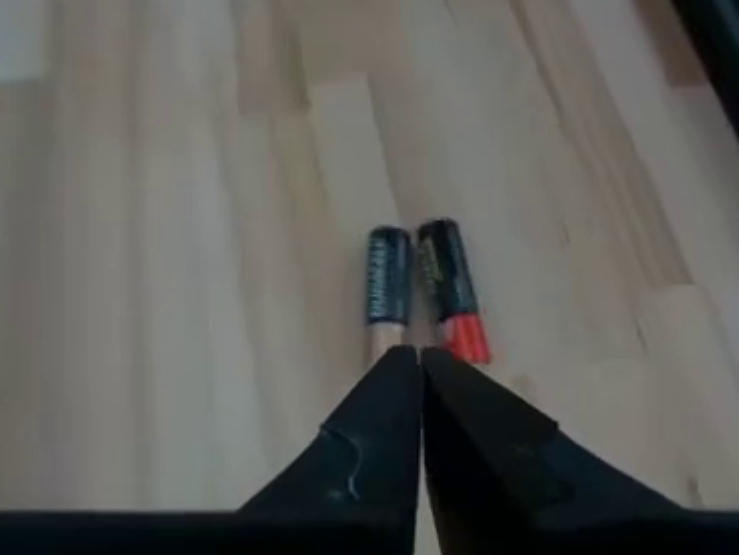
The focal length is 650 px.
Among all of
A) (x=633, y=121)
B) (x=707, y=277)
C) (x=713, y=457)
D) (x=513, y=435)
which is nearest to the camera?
(x=513, y=435)

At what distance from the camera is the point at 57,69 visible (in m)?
0.24

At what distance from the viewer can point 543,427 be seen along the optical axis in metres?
0.08

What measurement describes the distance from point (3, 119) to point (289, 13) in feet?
0.38

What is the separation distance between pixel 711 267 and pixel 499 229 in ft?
0.24

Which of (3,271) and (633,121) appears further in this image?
(633,121)

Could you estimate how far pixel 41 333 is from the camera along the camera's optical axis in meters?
0.20

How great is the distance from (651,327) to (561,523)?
17.8cm

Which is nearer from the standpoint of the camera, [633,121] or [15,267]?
[15,267]

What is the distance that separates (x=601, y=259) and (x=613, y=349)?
1.24 inches

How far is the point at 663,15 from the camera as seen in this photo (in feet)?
0.87

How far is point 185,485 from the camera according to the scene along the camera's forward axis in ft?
0.62

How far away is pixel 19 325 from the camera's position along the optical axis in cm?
20.4

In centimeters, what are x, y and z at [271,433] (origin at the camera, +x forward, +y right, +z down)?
(19.6, -3.0, 4.7)

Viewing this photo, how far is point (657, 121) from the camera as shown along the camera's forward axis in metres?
0.25

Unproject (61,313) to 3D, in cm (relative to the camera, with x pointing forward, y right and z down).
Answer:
(20.6, -9.9, 1.2)

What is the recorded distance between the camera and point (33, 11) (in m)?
0.25

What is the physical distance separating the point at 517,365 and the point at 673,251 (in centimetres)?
7.1

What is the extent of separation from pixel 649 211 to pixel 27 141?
22.4cm

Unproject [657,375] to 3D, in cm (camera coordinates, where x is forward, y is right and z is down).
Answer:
(20.9, 9.1, 3.1)

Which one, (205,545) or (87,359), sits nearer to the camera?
(205,545)

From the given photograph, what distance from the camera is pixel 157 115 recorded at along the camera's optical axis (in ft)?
0.77

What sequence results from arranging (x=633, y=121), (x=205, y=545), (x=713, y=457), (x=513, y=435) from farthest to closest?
(x=633, y=121), (x=713, y=457), (x=513, y=435), (x=205, y=545)
